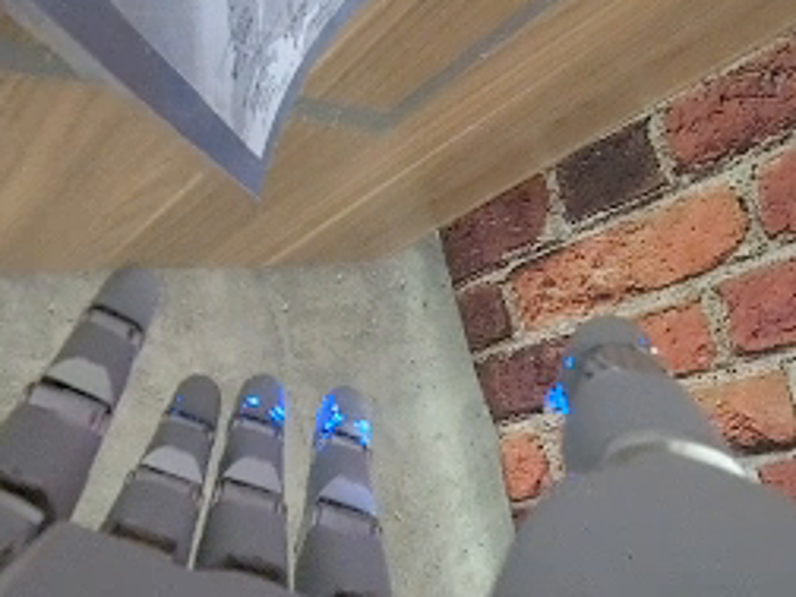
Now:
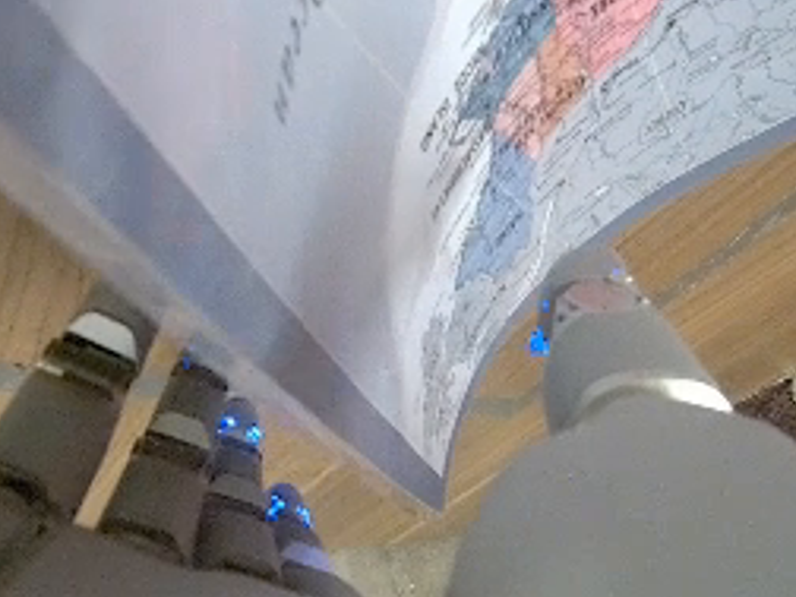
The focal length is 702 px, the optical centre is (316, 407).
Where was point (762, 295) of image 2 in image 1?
[629, 17]
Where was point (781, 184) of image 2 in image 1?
out of view
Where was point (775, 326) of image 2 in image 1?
[639, 54]
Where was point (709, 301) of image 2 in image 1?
[578, 18]
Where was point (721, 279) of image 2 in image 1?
out of view
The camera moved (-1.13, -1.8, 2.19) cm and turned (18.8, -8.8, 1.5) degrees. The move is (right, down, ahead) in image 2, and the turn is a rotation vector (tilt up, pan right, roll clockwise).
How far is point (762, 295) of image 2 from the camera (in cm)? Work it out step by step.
Same point in image 1: (629, 17)
Lens distortion: small, but non-square pixels can throw off triangulation
Depth by eye ≈ 38.9 cm
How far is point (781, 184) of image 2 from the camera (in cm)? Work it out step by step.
Same point in image 1: out of view, so can't triangulate
Depth by eye ≈ 29.5 cm
